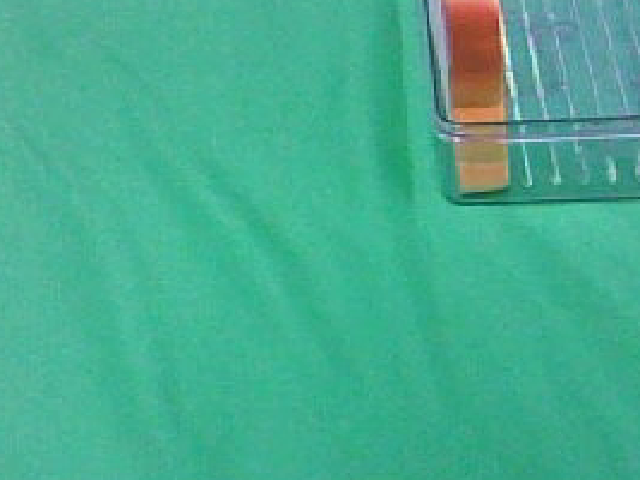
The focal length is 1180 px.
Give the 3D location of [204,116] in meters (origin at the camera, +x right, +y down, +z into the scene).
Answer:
(-0.048, -0.051, 0.488)

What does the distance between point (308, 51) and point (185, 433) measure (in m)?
0.187

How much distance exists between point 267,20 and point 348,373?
185 millimetres

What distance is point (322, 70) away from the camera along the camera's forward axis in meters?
0.502

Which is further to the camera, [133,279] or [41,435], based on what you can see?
[133,279]

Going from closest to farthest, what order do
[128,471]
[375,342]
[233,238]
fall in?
[128,471] < [375,342] < [233,238]

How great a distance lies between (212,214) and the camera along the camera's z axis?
456 millimetres

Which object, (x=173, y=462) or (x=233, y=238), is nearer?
(x=173, y=462)

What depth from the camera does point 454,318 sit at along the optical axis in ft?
1.391

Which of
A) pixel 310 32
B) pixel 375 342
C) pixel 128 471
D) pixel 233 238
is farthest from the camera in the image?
pixel 310 32

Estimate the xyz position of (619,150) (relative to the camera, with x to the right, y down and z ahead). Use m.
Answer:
(0.112, -0.034, 0.444)

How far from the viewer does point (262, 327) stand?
42.4 cm

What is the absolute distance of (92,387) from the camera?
411 millimetres

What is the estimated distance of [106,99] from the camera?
1.627 ft

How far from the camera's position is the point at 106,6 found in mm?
531

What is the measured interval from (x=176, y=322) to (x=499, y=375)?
0.116m

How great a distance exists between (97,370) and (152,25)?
0.583 ft

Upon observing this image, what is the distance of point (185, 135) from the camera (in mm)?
481

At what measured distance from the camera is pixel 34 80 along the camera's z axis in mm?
504

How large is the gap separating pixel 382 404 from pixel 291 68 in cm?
16.6

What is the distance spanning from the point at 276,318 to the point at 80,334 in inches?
2.78

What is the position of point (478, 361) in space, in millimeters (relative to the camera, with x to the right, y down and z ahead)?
(55, 42, 414)
